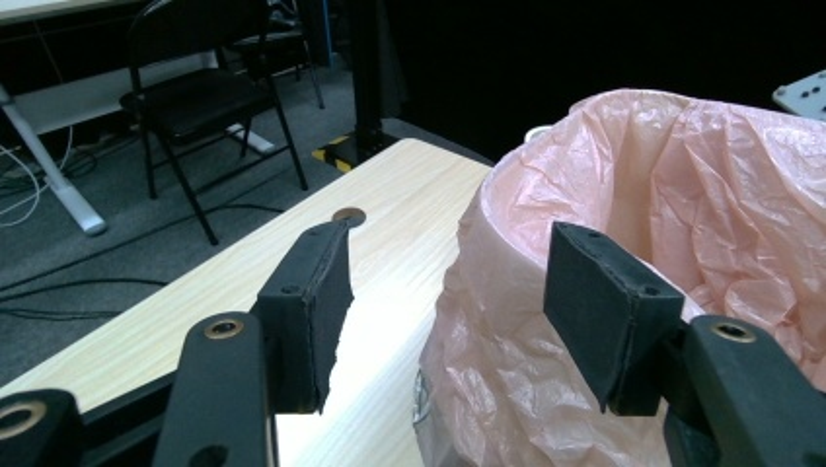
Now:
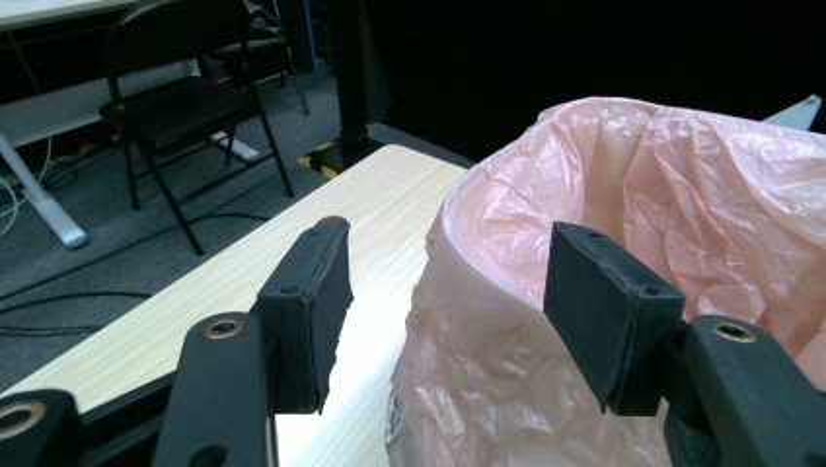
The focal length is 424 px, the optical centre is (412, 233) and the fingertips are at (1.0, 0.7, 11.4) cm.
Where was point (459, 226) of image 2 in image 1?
[495, 210]
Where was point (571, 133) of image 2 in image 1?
[602, 124]
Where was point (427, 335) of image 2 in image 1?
[458, 317]
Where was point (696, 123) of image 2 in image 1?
[729, 116]
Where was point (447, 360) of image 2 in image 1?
[479, 341]
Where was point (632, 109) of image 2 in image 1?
[663, 102]
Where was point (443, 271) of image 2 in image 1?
[480, 252]
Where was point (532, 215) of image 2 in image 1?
[565, 201]
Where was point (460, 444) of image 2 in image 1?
[492, 422]
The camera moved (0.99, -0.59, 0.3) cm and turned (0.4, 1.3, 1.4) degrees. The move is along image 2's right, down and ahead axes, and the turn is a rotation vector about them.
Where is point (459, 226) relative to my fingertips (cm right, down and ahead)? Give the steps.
Match in image 1: (495, 210)
Lens distortion: small
With the camera's turn undone = (495, 210) rotated by (-0.4, -1.3, -1.4) degrees = (484, 211)
Shift in x = 484 - 459 = 25 px
Pixels from centre = 484 - 412 = 72 px
Depth = (focal length * move right - pixels from centre * move ahead) / shift = (424 * 0.99 - 72 * 0.3) / 25 = (419.76 - 21.6) / 25 = 398.16 / 25 = 15.9 cm
Right of the camera = (x - centre x) * depth / focal length = (459 - 412) * 15.9 / 424 = 1.8 cm
Down from the camera = (y - centre y) * depth / focal length = (226 - 233) * 15.9 / 424 = -0.3 cm
Offset = (right, down, depth) - fingertips = (1.8, -0.3, 15.9) - (1.0, 0.7, 11.4) = (0.8, -1.0, 4.5) cm
Between the fingers? no
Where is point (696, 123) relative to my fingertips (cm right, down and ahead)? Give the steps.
Match in image 1: (729, 116)
Lens distortion: small
With the camera's turn undone = (729, 116) rotated by (-0.4, -1.3, -1.4) degrees = (711, 114)
Shift in x = 711 - 696 = 15 px
Pixels from centre = 711 - 412 = 299 px
Depth = (focal length * move right - pixels from centre * move ahead) / shift = (424 * 0.99 - 299 * 0.3) / 15 = (419.76 - 89.7) / 15 = 330.06 / 15 = 22.0 cm
Right of the camera ~ 14.9 cm
Down from the camera ~ -5.8 cm
Offset = (right, down, depth) - fingertips = (14.9, -5.8, 22.0) - (1.0, 0.7, 11.4) = (13.9, -6.5, 10.6) cm
Between the fingers? no
